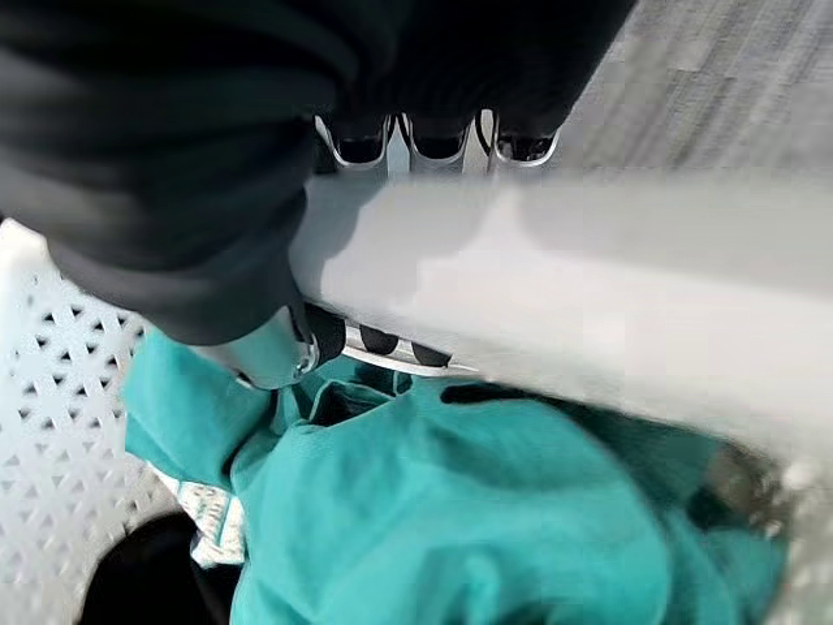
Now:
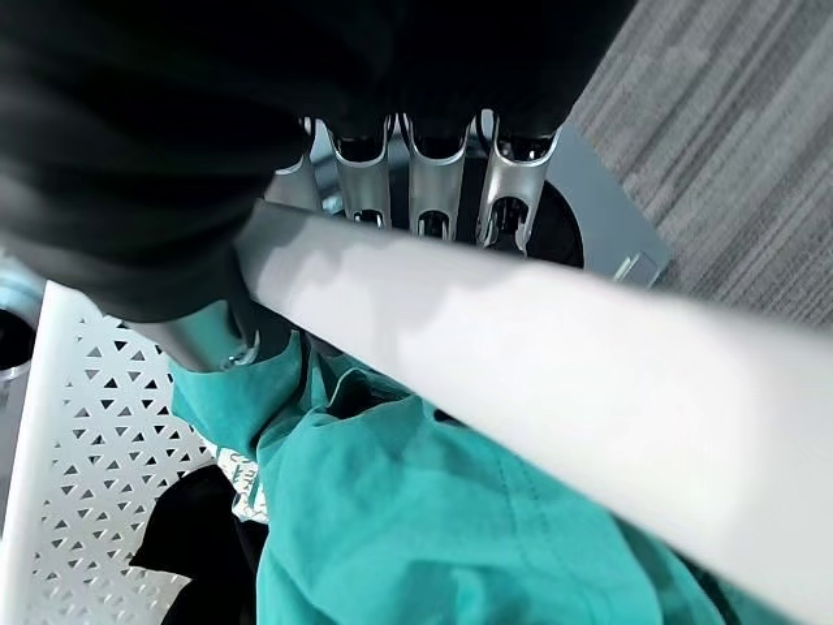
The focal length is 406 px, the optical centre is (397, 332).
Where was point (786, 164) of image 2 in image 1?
hidden
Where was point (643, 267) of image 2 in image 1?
hidden
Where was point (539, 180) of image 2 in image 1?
on the gripper
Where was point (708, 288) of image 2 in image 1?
hidden
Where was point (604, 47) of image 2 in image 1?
on the gripper
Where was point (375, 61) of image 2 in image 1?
on the gripper
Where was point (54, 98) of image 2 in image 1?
on the gripper
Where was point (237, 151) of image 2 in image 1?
on the gripper
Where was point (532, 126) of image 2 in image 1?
on the gripper
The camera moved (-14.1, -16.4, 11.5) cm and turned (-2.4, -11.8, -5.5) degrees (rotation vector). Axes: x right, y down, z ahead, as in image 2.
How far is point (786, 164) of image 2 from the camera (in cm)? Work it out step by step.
In image 1: hidden, so can't triangulate
Depth by eye ≈ 57.0 cm
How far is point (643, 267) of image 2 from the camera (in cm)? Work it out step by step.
In image 1: hidden, so can't triangulate
Depth by eye ≈ 58.7 cm
